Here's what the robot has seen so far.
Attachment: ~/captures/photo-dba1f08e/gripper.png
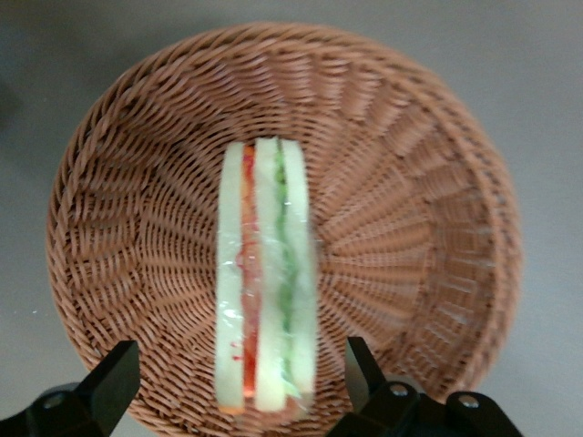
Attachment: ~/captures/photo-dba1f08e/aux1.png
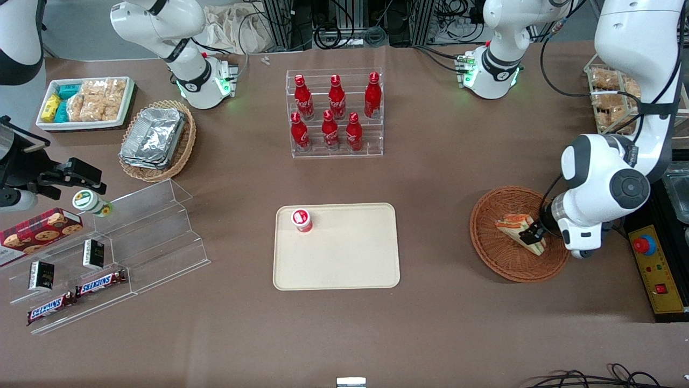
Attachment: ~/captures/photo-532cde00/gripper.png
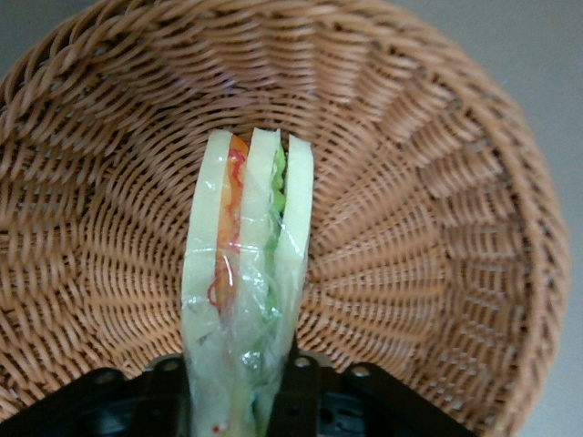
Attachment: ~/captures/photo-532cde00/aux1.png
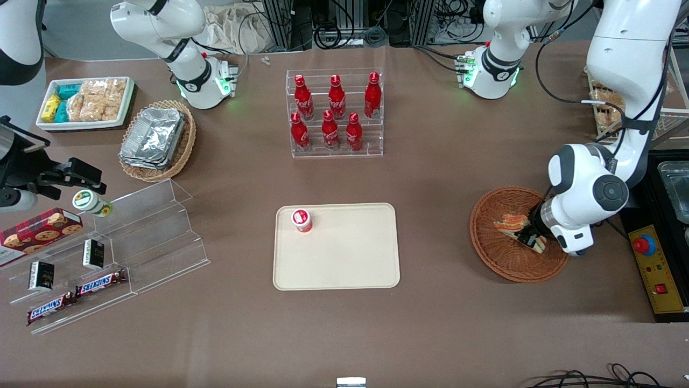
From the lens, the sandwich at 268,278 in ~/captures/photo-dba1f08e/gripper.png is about 183 mm away.
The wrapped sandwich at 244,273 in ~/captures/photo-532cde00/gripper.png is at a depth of 145 mm.
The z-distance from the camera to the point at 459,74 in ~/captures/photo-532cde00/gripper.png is 142 mm.
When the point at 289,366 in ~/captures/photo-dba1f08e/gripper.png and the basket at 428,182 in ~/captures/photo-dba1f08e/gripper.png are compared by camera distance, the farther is the basket at 428,182 in ~/captures/photo-dba1f08e/gripper.png.
